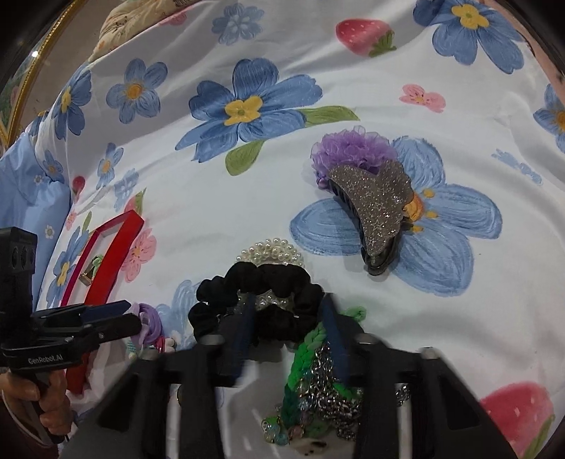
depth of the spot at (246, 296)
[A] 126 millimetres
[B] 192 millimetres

A

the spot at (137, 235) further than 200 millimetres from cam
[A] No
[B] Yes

B

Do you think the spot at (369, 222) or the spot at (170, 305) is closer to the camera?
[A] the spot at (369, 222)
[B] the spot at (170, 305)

A

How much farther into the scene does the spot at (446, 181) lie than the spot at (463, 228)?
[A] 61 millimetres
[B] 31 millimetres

B

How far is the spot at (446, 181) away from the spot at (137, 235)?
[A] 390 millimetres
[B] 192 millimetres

A

